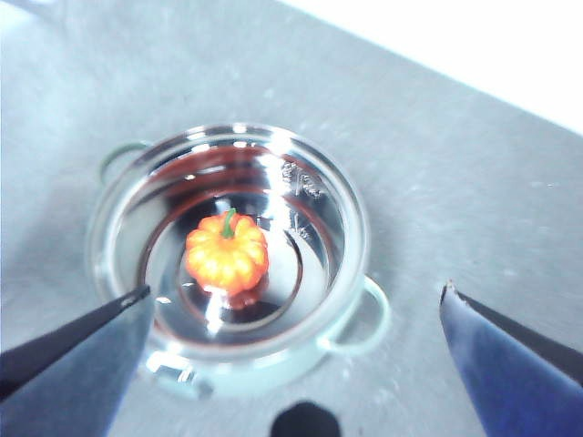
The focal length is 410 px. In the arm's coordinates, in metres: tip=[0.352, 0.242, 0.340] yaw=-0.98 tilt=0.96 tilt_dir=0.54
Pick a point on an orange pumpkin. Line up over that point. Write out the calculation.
Orange pumpkin: at (227, 252)
Going straight down, the gripper lands at: (269, 425)
Gap right in the image ≈ -0.048 m
Gap up in the image ≈ 0.125 m
Image right, in the arm's axes = (cos(yaw), sin(yaw)) = (cos(-0.98), sin(-0.98)) = (0.557, -0.830)
Image up, in the arm's axes = (-sin(yaw), cos(yaw)) = (0.830, 0.557)
Move = gap right · image right + gap up · image up = -0.048 · (0.557, -0.830) + 0.125 · (0.830, 0.557) = (0.077, 0.109) m
Goal = tip + move = (0.352, 0.242) + (0.077, 0.109) = (0.429, 0.351) m
Length of the move = √(0.077² + 0.109²) = 0.133 m
Already lined up (within 0.02 m)? 0.133 ≥ 0.02, so no
